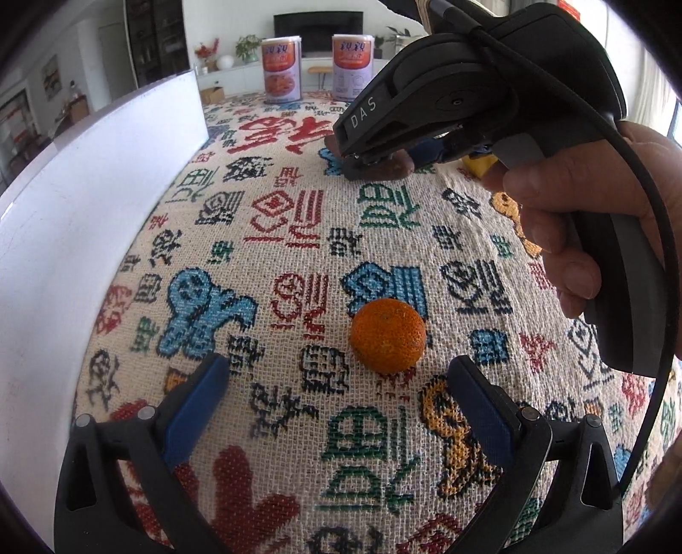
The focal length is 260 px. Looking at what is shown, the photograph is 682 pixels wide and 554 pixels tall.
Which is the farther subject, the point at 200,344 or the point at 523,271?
the point at 523,271

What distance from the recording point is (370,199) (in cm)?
18.4

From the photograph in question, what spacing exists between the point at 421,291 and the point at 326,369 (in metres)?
0.07

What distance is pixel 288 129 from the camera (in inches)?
10.68

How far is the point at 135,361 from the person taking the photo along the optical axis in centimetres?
10.6

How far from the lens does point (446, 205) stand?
0.599 feet

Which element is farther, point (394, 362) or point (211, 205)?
point (211, 205)

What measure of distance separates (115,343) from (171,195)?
0.14m

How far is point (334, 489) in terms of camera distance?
0.08 meters

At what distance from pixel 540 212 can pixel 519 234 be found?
0.360 feet

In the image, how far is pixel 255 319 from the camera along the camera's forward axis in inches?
4.93

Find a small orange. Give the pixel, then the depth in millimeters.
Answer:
[388, 336], 97 millimeters

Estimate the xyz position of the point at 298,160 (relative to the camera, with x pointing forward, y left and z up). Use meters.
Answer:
(0.220, 0.035, 0.111)

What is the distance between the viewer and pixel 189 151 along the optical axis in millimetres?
230

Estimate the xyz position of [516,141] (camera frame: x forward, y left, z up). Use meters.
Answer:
(0.073, -0.068, 0.053)

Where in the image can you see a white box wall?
(85,200)

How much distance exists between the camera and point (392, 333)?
0.10 m

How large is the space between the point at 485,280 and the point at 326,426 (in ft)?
0.39

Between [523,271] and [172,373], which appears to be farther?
[523,271]
